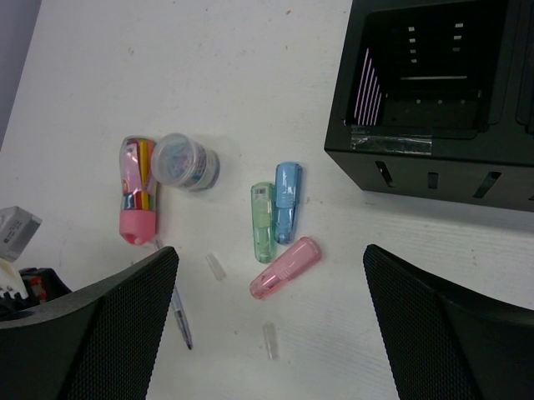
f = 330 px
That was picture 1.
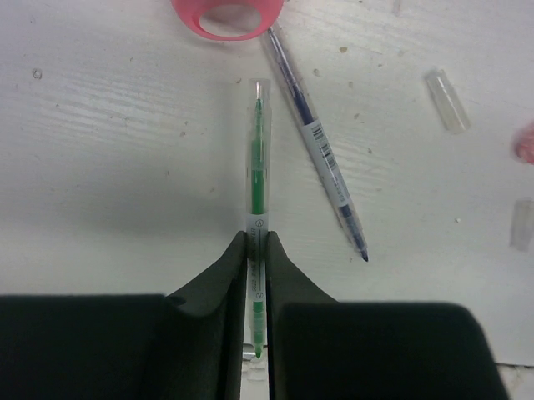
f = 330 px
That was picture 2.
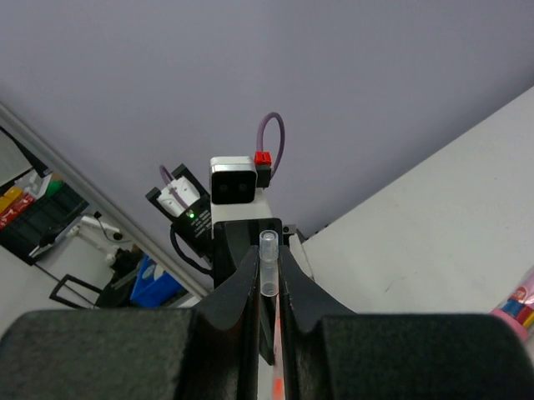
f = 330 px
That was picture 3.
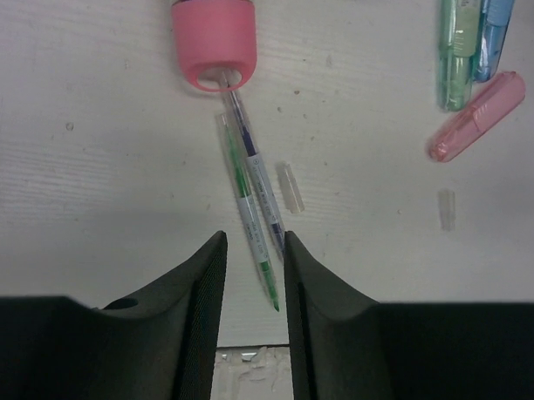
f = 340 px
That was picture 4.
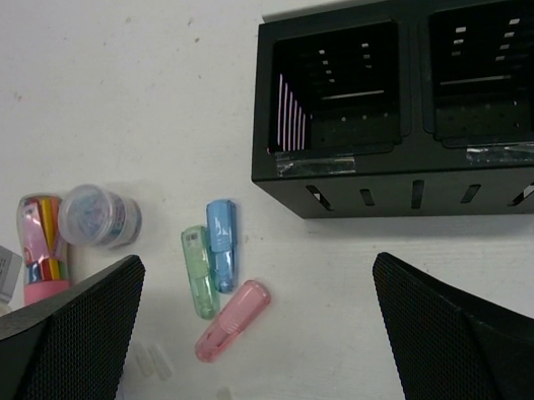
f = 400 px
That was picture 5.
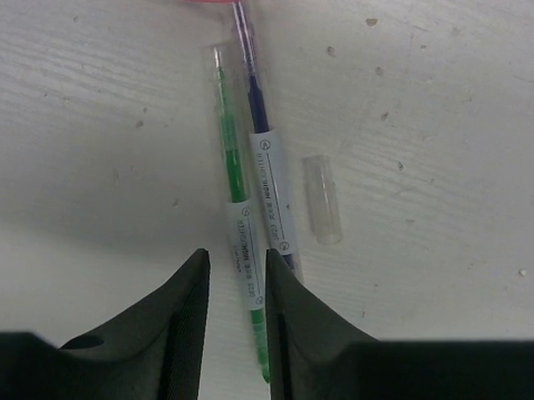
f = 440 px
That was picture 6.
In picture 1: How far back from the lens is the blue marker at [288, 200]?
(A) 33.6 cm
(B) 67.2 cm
(A)
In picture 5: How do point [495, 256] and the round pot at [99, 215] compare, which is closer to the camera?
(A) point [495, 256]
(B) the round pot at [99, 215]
(A)
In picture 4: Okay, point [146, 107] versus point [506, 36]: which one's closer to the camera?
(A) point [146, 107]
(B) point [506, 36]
(A)
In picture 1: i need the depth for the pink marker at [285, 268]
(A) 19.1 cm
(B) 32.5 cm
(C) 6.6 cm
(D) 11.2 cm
(B)
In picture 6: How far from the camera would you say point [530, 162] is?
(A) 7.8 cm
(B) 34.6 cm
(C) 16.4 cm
(C)
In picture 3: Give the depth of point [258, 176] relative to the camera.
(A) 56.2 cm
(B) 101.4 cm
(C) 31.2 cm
(C)
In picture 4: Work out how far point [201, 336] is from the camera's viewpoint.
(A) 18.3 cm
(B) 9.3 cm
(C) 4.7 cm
(B)
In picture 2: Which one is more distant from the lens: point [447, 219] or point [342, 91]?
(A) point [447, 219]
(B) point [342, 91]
(A)
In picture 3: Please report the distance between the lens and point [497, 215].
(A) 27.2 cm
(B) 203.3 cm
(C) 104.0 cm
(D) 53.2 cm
(D)
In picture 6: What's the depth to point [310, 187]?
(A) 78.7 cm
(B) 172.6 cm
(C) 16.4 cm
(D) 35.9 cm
(C)
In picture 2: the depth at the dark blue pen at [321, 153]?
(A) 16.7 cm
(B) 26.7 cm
(A)
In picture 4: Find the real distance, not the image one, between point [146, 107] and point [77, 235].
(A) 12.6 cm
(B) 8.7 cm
(B)
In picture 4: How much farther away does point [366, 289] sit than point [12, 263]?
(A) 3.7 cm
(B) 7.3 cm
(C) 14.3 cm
(B)
